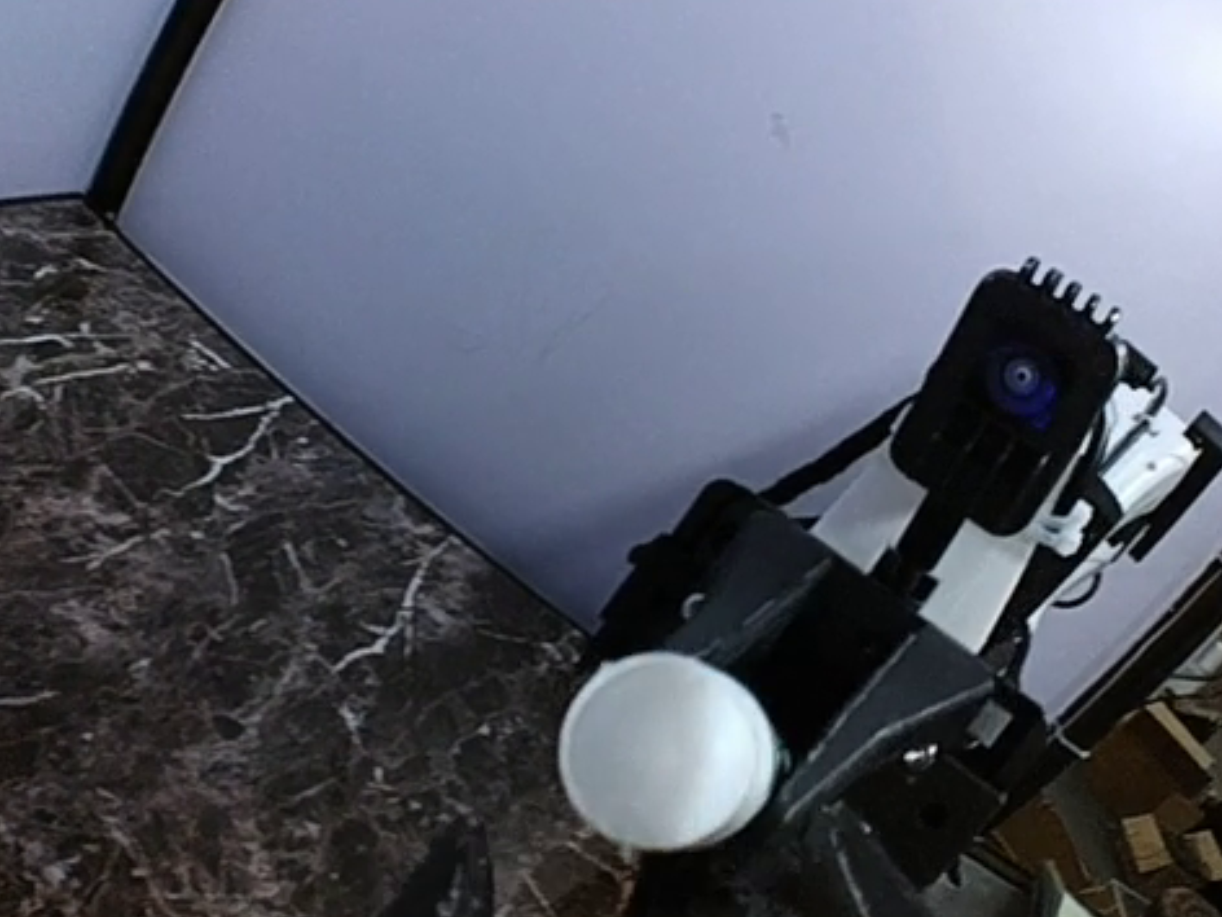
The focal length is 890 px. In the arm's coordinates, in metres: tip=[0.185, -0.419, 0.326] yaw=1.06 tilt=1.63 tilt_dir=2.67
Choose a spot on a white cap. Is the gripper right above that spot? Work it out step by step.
White cap: at (666, 739)
Where the gripper would land: (652, 850)
Error right in the image ≈ -0.009 m
Error up in the image ≈ 0.002 m
Image right, in the arm's axes = (cos(yaw), sin(yaw)) = (cos(1.06), sin(1.06)) = (0.489, 0.872)
Image up, in the arm's axes = (-sin(yaw), cos(yaw)) = (-0.872, 0.489)
Move = error right × image right + error up × image up = -0.009 × (0.489, 0.872) + 0.002 × (-0.872, 0.489) = (-0.006, -0.007) m
New position = tip + move = (0.185, -0.419) + (-0.006, -0.007) = (0.179, -0.426) m
Distance to move = √((-0.006)² + (-0.007)²) = 0.009 m
Lined up (within 0.02 m)? 0.009 < 0.02, so yes
